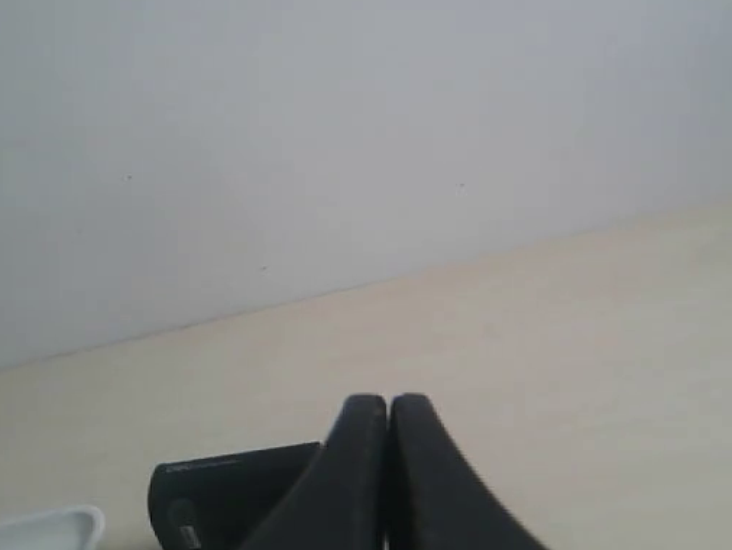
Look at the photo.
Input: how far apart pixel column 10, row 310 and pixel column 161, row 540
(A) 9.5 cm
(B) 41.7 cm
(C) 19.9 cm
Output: B
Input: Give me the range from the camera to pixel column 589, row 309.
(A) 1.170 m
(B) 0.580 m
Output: B
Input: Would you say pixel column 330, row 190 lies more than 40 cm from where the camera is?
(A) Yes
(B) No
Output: A
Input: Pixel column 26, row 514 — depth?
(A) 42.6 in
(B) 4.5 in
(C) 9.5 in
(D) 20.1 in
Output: D
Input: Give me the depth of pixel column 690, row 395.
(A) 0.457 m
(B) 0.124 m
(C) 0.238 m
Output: A
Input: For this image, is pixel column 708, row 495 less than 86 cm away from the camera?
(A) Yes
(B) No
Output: A
